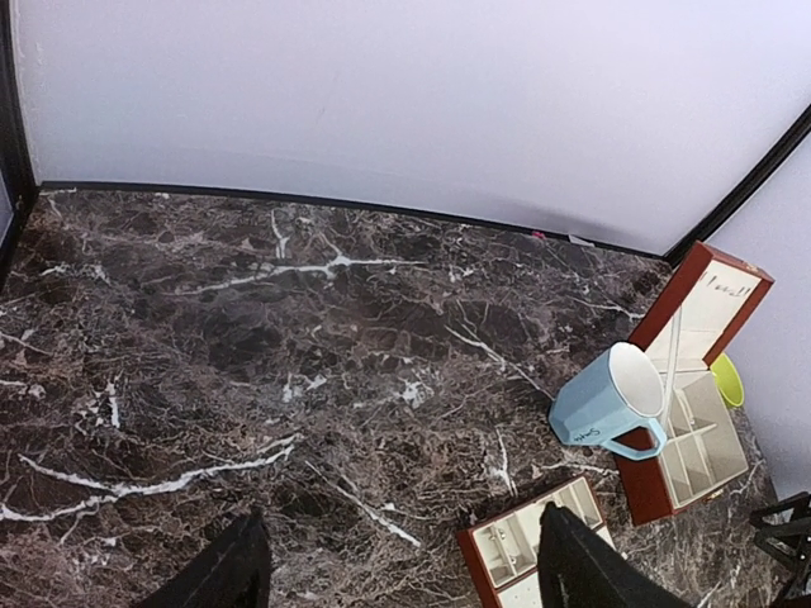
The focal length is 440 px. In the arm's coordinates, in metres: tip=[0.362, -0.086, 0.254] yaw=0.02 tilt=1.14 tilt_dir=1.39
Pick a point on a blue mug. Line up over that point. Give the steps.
Blue mug: at (615, 398)
Spot straight below the gripper: (274, 574)
Offset right in the picture: about 0.262 m
Offset up in the picture: about 0.139 m
Picture right, in the arm's axes = (cos(yaw), sin(yaw)) = (cos(0.02), sin(0.02)) = (1.000, 0.020)
Picture up, in the arm's axes = (-sin(yaw), cos(yaw)) = (-0.020, 1.000)
Move = offset right * picture right + offset up * picture up = 0.262 * (1.000, 0.020) + 0.139 * (-0.020, 1.000) = (0.259, 0.144) m
Target = tip + move = (0.362, -0.086) + (0.259, 0.144) = (0.621, 0.058) m
Distance to move = sqrt(0.259^2 + 0.144^2) = 0.296 m
Lined up to begin with (within 0.02 m)? 0.296 >= 0.02, so no
